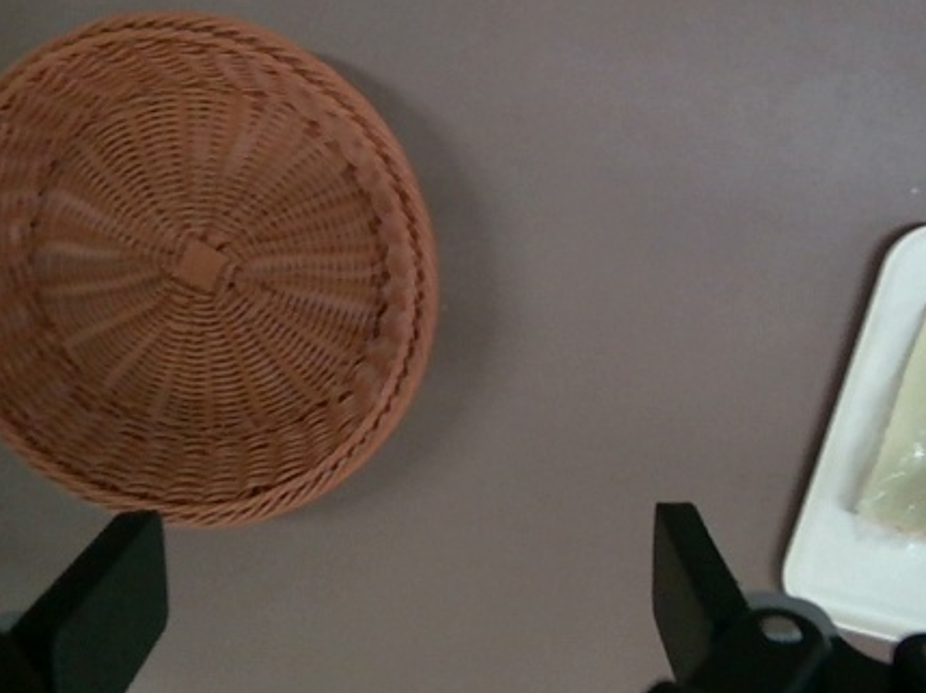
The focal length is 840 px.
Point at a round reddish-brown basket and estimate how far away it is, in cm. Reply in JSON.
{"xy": [184, 251], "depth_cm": 50.7}
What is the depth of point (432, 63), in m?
0.503
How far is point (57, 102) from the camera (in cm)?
47.4
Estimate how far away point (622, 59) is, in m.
0.501
